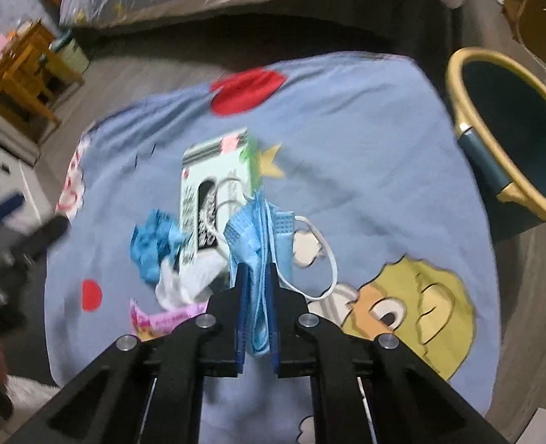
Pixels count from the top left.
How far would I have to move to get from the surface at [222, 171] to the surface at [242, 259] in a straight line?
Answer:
11.2 centimetres
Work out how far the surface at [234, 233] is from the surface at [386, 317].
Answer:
13.3 centimetres
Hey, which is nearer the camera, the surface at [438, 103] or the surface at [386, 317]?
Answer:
the surface at [386, 317]
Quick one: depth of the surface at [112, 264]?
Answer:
23.1 centimetres
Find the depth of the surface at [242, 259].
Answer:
12.3 centimetres
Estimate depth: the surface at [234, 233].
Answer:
13.0 centimetres
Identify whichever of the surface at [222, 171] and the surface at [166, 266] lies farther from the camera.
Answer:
the surface at [222, 171]
